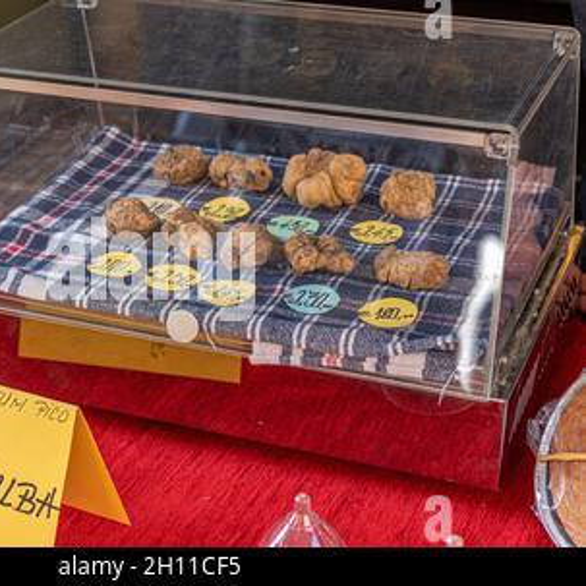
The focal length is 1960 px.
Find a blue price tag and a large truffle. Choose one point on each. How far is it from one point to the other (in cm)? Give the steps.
Blue price tag: pixel (312, 298), depth ≈ 164.2 cm
Large truffle: pixel (325, 178), depth ≈ 176.0 cm
Offset across the image ≈ 10.9 cm
Depth offset = 176.0 - 164.2 = 11.8 cm
Distance = √(offset across the image² + depth offset²) = √(10.9² + 11.8²) = 16.1 cm
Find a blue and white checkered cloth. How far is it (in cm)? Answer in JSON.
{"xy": [269, 314], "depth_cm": 162.4}
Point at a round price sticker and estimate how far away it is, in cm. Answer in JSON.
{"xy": [389, 314], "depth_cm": 161.5}
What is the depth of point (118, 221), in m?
1.738
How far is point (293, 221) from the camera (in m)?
1.738
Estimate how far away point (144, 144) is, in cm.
189.0
